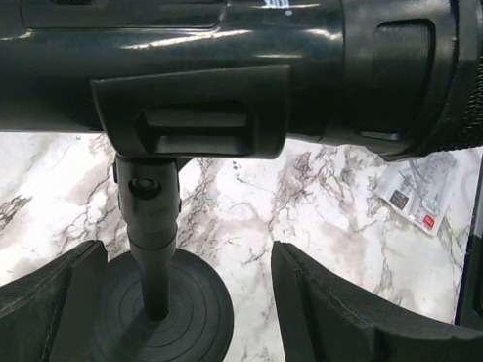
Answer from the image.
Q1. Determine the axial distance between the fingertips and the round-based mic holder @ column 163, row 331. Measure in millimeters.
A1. The round-based mic holder @ column 163, row 331: 23 millimeters.

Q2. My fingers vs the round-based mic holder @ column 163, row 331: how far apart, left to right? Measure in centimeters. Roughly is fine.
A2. Roughly 2 centimeters to the left.

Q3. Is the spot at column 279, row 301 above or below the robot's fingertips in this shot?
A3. The spot at column 279, row 301 appears below the robot's fingertips in the shot.

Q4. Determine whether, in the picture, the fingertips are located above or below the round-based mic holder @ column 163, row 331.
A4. The fingertips appear above the round-based mic holder @ column 163, row 331 in the picture.

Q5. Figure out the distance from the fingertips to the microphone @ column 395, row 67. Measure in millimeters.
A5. Approximately 93 millimeters.

